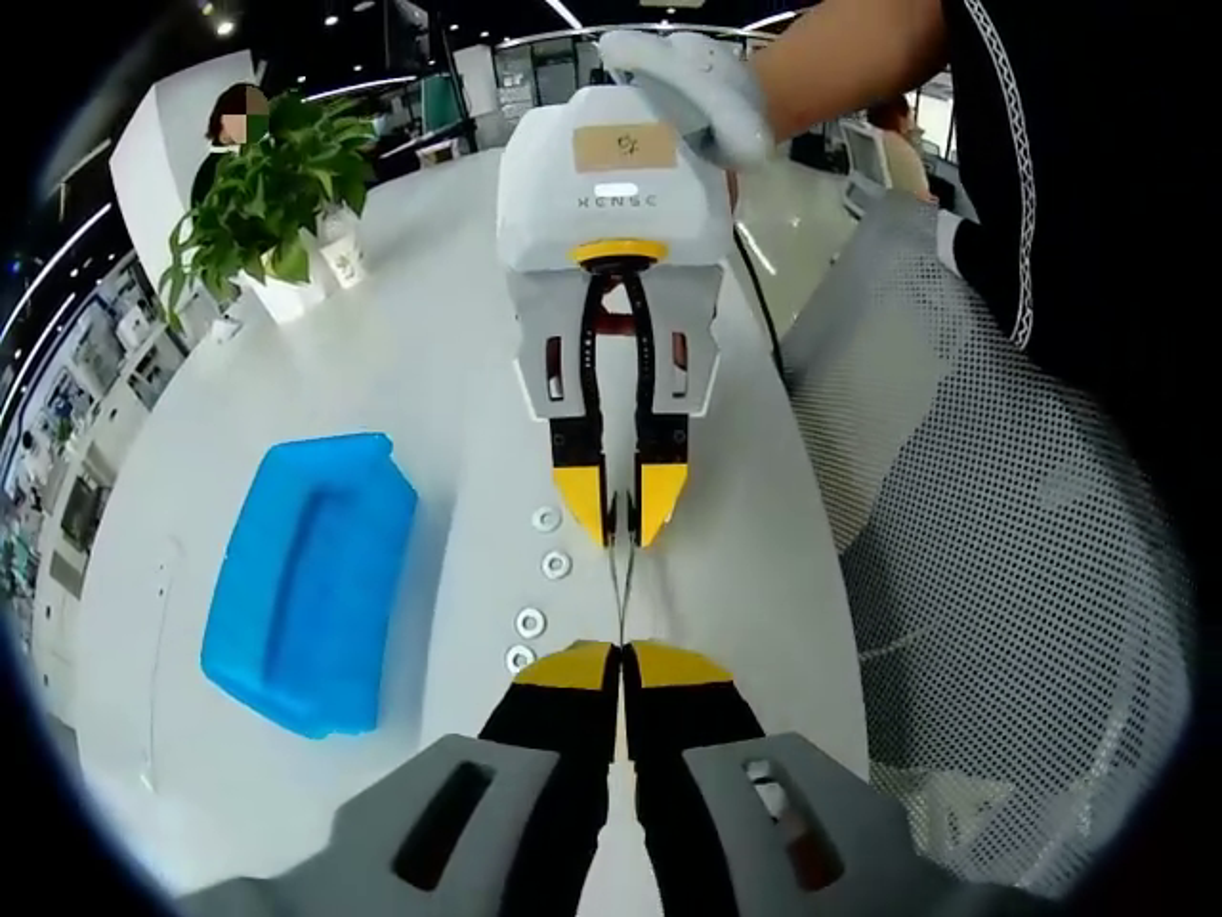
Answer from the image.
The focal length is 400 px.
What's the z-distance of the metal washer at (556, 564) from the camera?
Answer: Roughly 0.204m from the viewpoint.
